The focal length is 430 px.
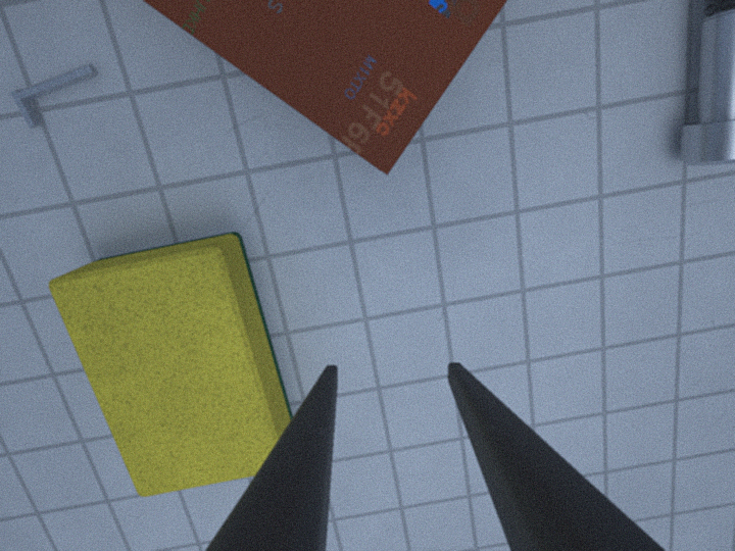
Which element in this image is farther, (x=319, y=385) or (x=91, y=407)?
(x=91, y=407)

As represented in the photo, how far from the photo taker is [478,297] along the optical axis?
0.222m

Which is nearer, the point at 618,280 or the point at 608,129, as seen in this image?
the point at 608,129

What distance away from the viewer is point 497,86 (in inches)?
7.62

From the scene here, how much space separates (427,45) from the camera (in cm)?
15.6

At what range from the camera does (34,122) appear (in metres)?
0.186

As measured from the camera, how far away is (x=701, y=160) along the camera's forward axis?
0.608ft

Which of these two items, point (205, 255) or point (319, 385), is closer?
point (319, 385)

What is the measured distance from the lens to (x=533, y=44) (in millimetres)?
189

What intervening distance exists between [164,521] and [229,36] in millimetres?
262

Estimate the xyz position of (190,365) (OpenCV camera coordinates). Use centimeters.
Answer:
(-7.7, 3.9, 18.5)

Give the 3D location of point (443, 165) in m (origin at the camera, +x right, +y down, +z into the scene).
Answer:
(0.036, -0.052, 0.202)

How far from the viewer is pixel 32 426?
0.231 meters

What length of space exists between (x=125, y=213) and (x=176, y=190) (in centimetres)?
2.7

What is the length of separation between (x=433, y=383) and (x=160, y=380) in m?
0.136

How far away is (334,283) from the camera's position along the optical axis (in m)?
0.216

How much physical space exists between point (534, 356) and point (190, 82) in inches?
8.55
